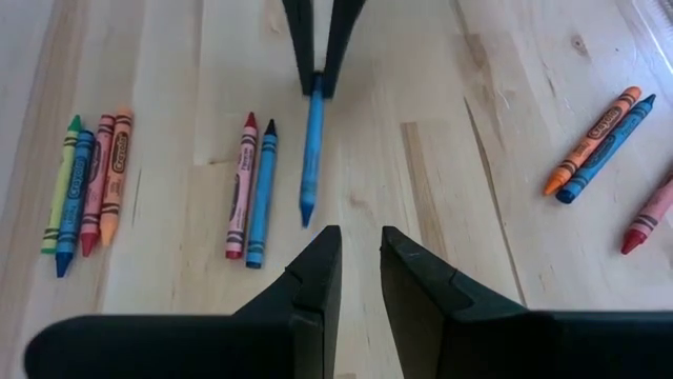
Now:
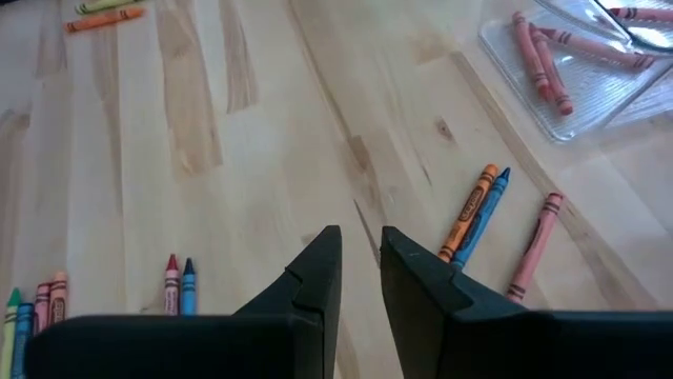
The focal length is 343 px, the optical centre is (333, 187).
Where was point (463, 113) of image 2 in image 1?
[603, 30]
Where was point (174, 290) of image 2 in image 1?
[251, 147]
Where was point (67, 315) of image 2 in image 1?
[128, 153]
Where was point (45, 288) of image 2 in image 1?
[109, 120]
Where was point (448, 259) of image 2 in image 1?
[569, 174]
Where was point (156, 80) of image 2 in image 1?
out of view
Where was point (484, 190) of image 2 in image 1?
[622, 111]
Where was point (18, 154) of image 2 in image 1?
out of view
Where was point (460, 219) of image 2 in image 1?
[589, 136]
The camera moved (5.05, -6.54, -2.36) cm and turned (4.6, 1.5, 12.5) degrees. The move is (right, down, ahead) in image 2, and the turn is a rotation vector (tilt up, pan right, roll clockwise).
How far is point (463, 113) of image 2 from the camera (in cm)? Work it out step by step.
In image 1: (603, 30)
Lens distortion: small
With the camera's turn undone = (603, 30) rotated by (-4.6, -1.5, -12.5) degrees = (544, 15)
Parallax in y = 15 − 113 = -98 px
Pixels from centre = 15 − 187 = -172 px
Depth = (focal length × move down − pixels from centre × move ahead) ÷ parallax = (343 × (-6.54) − (-172) × (-2.36)) ÷ (-98) = (-2243.22 − 405.92) ÷ (-98) = -2649.14 ÷ (-98) = 27.0 cm
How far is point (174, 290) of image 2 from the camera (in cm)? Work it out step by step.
In image 1: (251, 147)
Lens distortion: small
With the camera's turn undone = (251, 147) rotated by (-4.6, -1.5, -12.5) degrees = (238, 194)
Parallax in y = 194 − 290 = -96 px
Pixels from centre = 194 − 187 = 7 px
Depth = (focal length × move down − pixels from centre × move ahead) ÷ parallax = (343 × (-6.54) − 7 × (-2.36)) ÷ (-96) = (-2243.22 − (-16.52)) ÷ (-96) = -2226.7 ÷ (-96) = 23.2 cm
